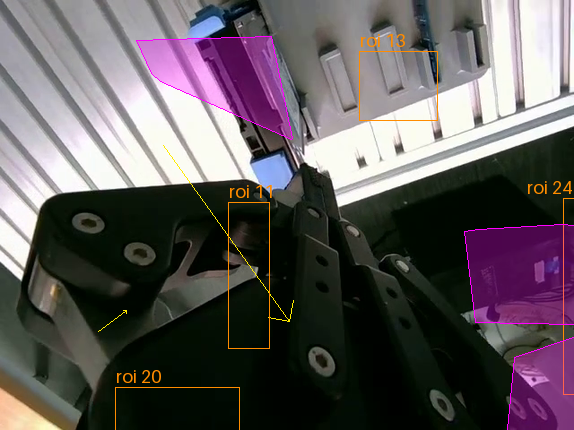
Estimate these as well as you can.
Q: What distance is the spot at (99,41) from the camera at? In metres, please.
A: 0.309 m.
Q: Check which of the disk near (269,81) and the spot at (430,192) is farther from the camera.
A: The spot at (430,192).
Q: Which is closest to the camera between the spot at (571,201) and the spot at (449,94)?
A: The spot at (449,94).
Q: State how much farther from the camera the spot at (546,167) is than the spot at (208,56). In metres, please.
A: 1.088 m.
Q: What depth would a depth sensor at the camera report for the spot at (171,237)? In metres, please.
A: 0.081 m.
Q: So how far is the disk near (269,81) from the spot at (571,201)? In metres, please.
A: 1.563 m.
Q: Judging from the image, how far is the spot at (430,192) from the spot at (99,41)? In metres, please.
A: 1.241 m.
